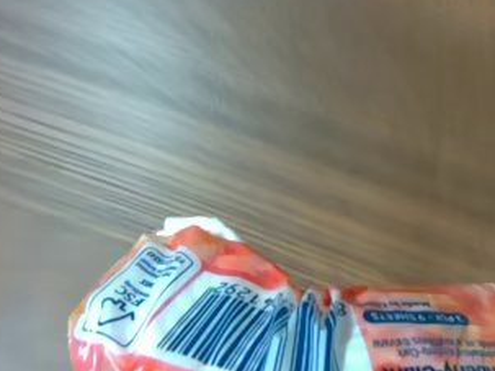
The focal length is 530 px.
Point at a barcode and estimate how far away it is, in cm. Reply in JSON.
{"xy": [267, 337], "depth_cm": 6.4}
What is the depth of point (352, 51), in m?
0.166
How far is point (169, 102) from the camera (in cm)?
17.6
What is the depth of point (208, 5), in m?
0.174
